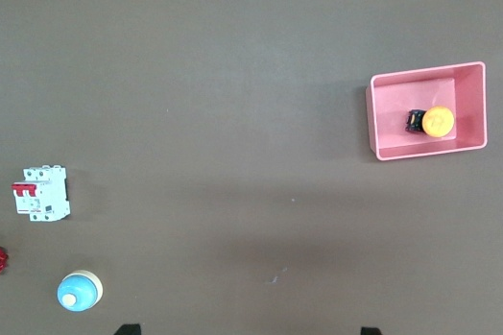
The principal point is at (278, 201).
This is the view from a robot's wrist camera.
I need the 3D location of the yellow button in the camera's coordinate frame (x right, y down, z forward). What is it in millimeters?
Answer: (199, -99, 466)
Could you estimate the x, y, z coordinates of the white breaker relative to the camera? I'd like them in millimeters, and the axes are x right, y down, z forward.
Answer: (-333, -5, 515)
